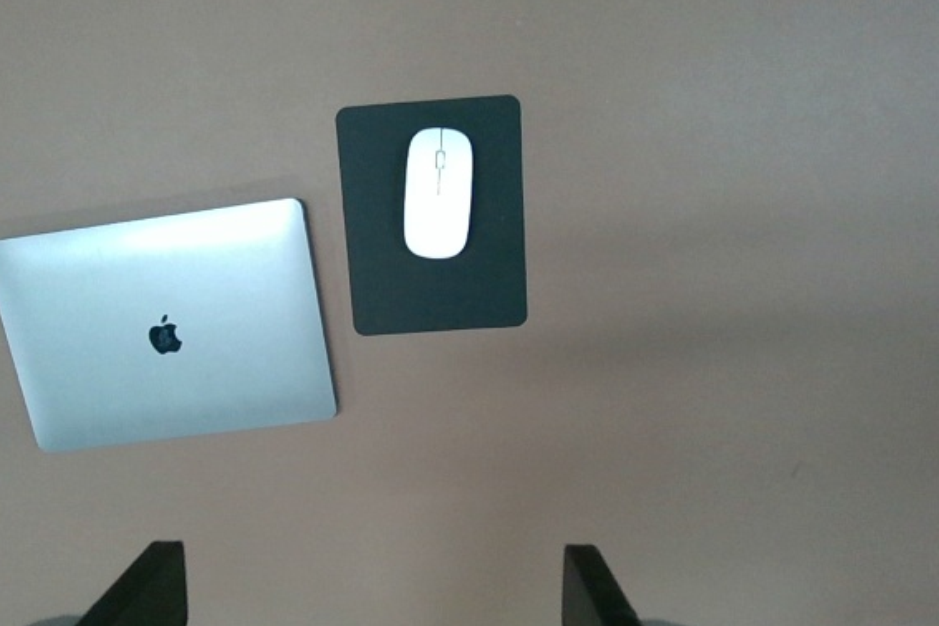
**Question:** Find the mouse. Give the pixel, then the depth in cm.
**Answer:** <439, 192>, 57 centimeters

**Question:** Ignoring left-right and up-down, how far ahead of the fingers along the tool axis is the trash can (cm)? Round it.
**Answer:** I don't see any trash can in this image.

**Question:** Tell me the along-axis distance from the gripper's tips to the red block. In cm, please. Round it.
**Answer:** I'd need a view that shows the red block, and this one doesn't.

